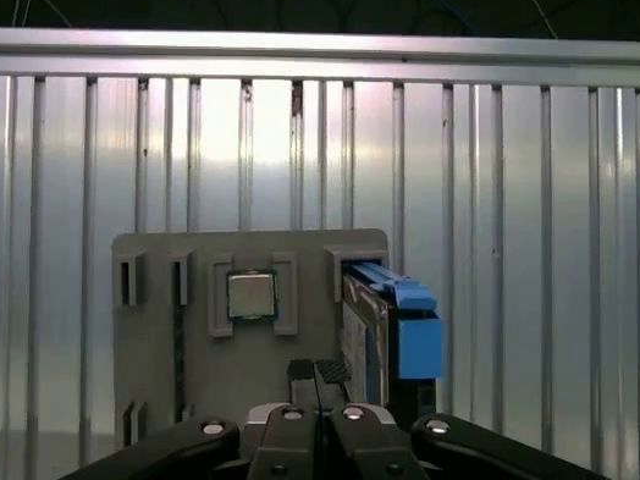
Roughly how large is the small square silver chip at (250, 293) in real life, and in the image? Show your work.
True size: about 3.4 cm
Edge pixels: (250, 271), (250, 318)
Size in pixels = 318 - 271 = 47 px
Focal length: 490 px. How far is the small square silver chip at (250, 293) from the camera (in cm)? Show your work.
Distance = focal length * true size / size in pixels = 490 * 3.4 / 47 = 35.4 cm
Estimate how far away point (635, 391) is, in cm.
38.1
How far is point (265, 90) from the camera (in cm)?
37.9
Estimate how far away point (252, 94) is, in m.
0.38
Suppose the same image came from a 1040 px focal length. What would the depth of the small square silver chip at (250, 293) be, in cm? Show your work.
Distance = focal length * true size / size in pixels = 1040 * 3.4 / 47 = 75.2 cm
